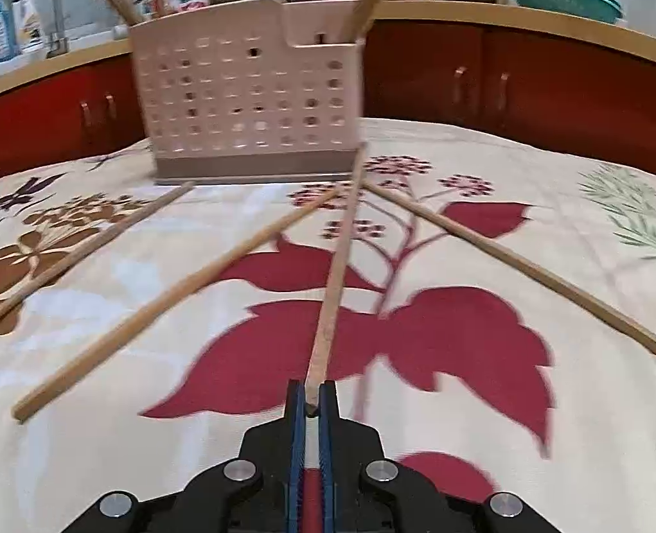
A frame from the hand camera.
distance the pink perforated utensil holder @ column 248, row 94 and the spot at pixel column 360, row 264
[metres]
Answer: About 0.164 m.
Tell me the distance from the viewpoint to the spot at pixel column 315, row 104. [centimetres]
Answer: It's about 27.6 cm away.
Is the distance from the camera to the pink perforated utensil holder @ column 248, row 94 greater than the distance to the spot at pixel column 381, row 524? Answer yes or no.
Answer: yes
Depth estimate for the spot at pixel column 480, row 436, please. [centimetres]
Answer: That's 11.4 cm.
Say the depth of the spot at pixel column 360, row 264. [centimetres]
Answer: Approximately 20.1 cm.
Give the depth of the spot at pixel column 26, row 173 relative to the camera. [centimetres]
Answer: The depth is 46.3 cm.
